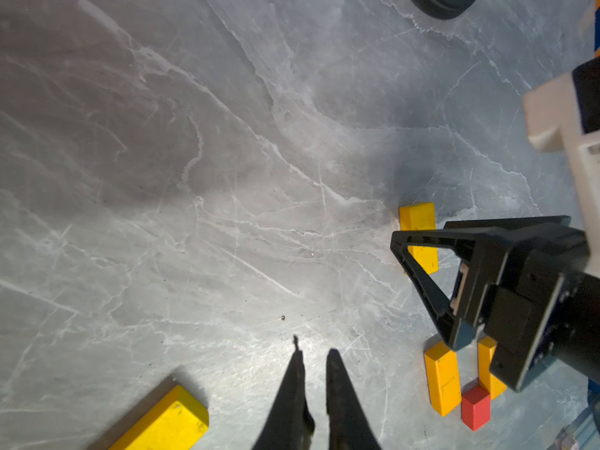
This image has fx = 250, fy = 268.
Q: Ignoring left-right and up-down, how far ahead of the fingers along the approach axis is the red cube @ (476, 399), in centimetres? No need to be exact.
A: 11cm.
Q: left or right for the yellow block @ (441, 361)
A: Right.
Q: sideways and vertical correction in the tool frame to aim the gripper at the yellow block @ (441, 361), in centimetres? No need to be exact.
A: 12cm to the right, 14cm down.
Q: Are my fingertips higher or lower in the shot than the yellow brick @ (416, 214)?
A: Lower.
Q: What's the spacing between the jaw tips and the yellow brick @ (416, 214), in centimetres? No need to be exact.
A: 16cm.
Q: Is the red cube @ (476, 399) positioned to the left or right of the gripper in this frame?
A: Right.
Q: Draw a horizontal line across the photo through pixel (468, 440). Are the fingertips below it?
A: No.
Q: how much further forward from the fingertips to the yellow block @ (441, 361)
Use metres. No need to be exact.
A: 0.10m.
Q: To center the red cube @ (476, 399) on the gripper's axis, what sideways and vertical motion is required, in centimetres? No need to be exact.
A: 18cm to the right, 21cm down.
